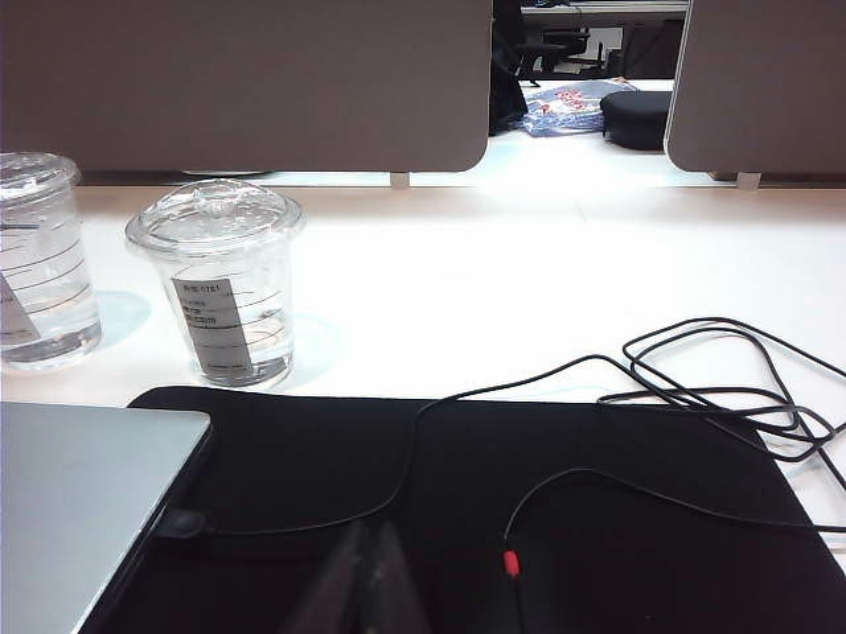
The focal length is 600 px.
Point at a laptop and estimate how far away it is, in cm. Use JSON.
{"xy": [93, 474], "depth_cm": 28.1}
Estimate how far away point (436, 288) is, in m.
0.49
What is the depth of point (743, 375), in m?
0.38
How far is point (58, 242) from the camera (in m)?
0.37
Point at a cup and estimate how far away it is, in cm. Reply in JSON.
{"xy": [216, 238], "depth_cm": 31.8}
